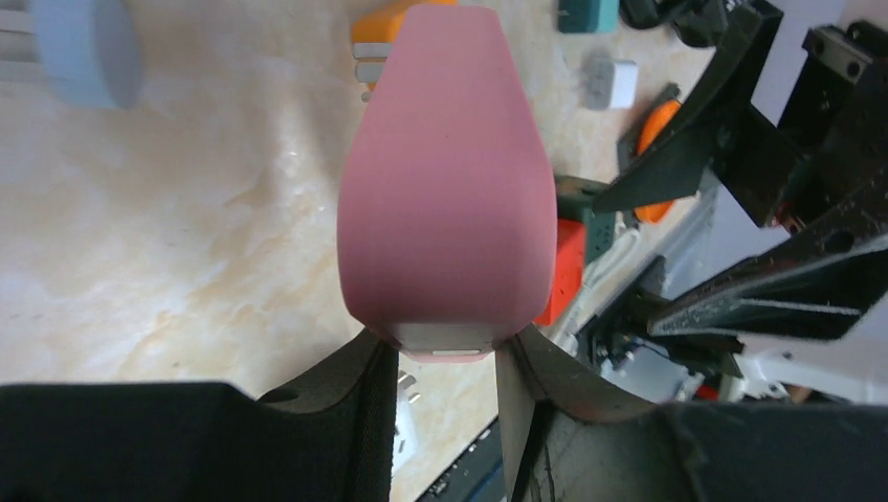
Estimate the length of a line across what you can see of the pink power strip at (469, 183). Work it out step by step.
Actual size: about 4.3 cm
Endpoints: (342, 177), (555, 188)
Size in the image = sqrt((555 - 342)^2 + (188 - 177)^2) = 213 px
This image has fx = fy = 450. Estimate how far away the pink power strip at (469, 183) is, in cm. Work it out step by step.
Depth = focal length * actual size / size in the image = 450 * 4.3 / 213 = 9.1 cm
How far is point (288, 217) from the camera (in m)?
0.229
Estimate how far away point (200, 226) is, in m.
0.200
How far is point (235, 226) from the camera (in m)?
0.211
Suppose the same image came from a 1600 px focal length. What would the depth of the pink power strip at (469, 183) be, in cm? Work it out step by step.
Depth = focal length * actual size / size in the image = 1600 * 4.3 / 213 = 32.3 cm
